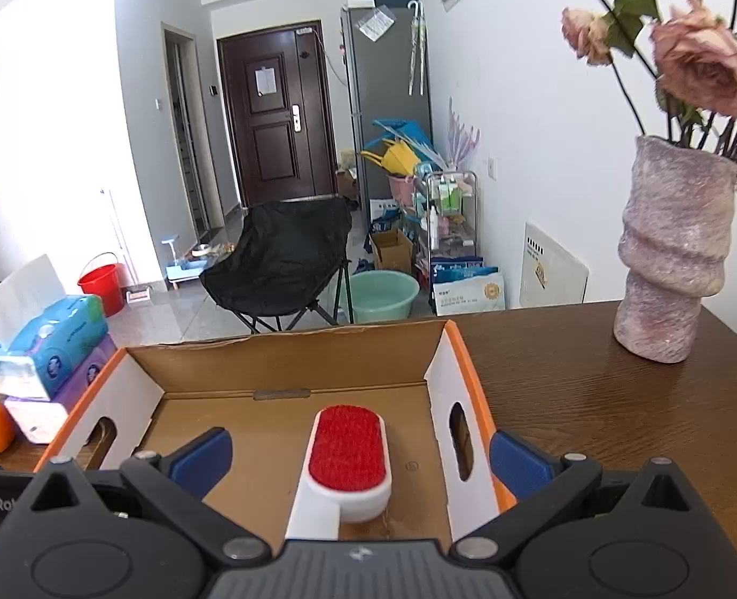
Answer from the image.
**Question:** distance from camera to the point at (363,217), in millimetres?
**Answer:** It's roughly 2919 mm from the lens.

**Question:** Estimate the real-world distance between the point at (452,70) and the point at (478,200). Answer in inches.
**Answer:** My estimate is 31.8 in.

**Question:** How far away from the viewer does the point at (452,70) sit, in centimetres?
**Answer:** Depth: 192.0 cm.

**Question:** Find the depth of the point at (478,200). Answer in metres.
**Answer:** 1.834 m or so.

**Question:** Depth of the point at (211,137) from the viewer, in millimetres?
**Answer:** Looks like 3617 mm.

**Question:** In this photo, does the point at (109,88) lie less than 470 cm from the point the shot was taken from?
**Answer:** yes

